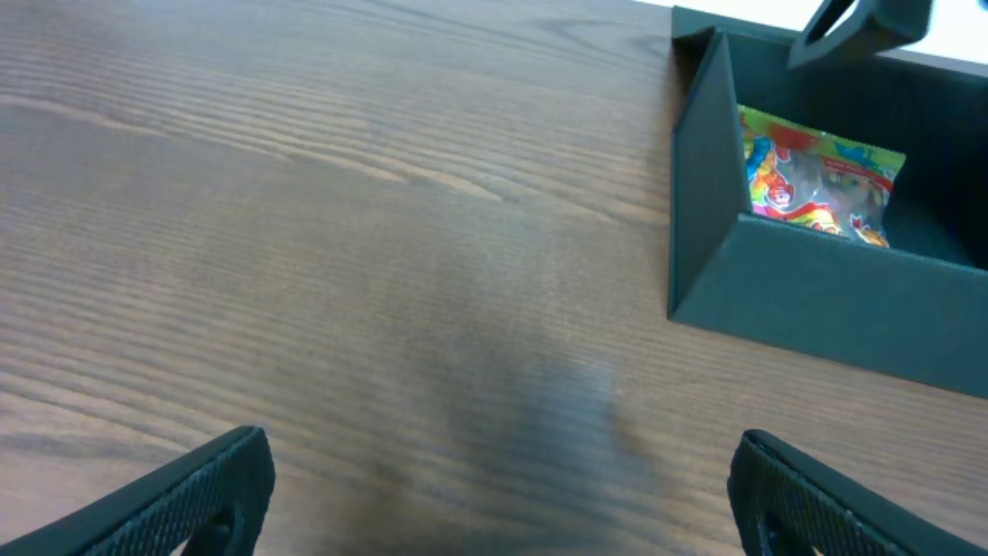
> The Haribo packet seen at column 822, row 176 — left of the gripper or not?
no
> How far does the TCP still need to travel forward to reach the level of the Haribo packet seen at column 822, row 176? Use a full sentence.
The remaining forward travel before the fingers are even with the Haribo packet seen at column 822, row 176 is 244 millimetres.
